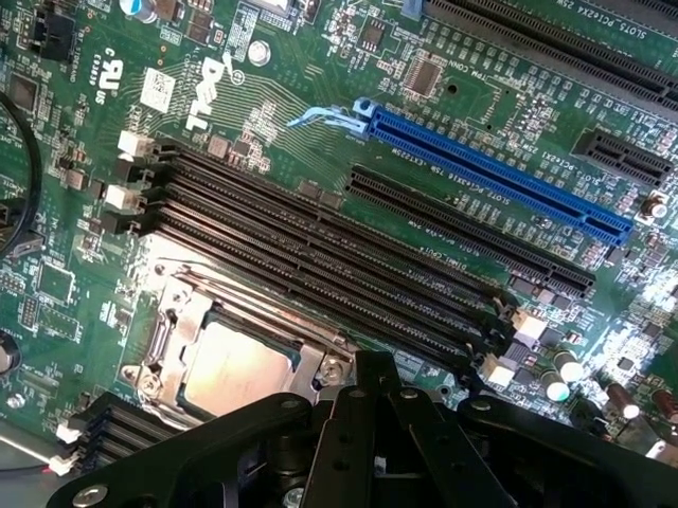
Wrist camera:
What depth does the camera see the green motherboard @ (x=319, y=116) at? Maybe 14.4 cm.
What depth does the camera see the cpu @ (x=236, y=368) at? Maybe 17.1 cm.
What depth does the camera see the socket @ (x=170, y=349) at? Maybe 17.7 cm.
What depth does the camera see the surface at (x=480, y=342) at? Maybe 15.2 cm.
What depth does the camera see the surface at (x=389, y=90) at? Maybe 14.0 cm.
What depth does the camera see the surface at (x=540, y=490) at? Maybe 9.1 cm.
